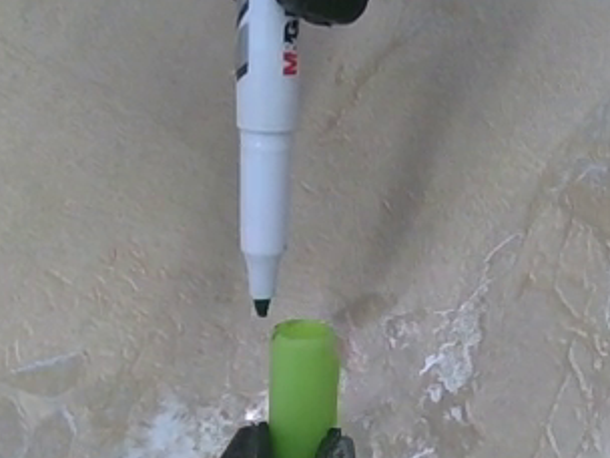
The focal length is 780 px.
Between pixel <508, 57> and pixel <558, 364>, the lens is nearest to pixel <558, 364>.
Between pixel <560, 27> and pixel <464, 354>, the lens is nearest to pixel <464, 354>.
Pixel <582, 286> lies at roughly 7.6 inches from the camera.
